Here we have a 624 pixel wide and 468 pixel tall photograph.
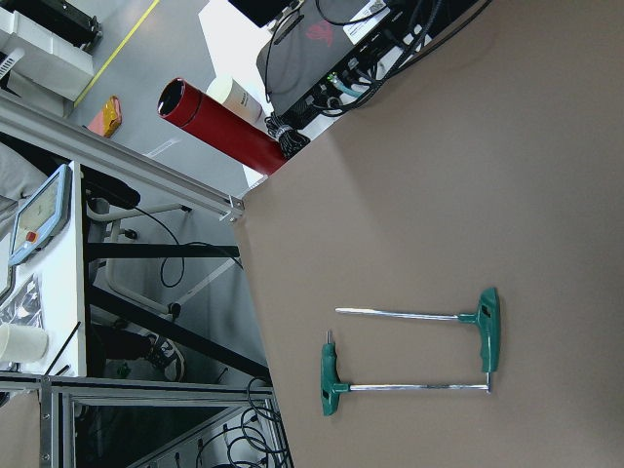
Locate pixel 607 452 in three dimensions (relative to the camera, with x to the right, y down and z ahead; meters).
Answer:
(0.241, 0.176, 0.367)

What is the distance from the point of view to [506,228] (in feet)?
1.535

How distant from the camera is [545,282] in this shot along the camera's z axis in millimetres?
432

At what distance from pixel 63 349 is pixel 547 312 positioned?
42.21 inches

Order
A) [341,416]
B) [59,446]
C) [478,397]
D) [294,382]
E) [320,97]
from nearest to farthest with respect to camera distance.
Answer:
1. [478,397]
2. [341,416]
3. [294,382]
4. [320,97]
5. [59,446]

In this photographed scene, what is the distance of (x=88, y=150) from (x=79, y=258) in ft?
2.494

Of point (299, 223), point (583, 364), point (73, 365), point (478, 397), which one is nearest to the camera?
point (583, 364)

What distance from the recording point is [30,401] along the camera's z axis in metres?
0.954

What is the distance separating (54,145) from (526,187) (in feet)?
1.687

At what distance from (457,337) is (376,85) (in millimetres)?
346

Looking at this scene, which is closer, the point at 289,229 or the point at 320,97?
the point at 289,229

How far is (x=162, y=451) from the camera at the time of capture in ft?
5.308

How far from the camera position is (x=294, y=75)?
2.534 feet

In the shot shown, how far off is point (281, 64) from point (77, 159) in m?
0.411

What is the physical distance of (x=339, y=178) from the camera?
24.50 inches

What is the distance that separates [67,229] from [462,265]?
1.141 meters

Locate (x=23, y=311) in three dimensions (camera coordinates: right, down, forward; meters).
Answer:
(-0.814, 0.211, 1.277)

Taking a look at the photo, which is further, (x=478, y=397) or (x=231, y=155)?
(x=231, y=155)

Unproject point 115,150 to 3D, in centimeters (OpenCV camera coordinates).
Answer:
(-24.0, -10.5, 55.4)

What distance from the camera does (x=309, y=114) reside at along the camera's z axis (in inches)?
30.47

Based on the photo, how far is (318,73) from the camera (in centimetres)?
73.6

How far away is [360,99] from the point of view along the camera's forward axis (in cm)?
64.4

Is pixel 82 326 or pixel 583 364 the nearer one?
pixel 583 364
